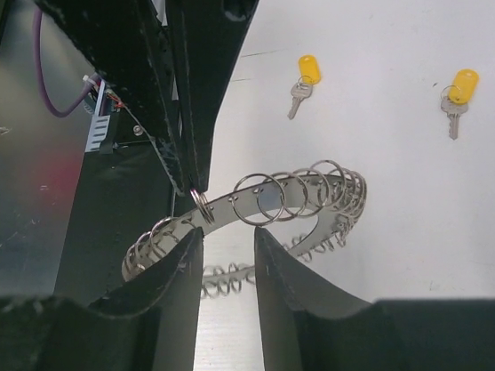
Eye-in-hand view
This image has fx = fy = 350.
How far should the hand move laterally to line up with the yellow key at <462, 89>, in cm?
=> 25.0 to the right
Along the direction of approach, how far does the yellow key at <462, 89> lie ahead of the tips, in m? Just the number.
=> 0.242
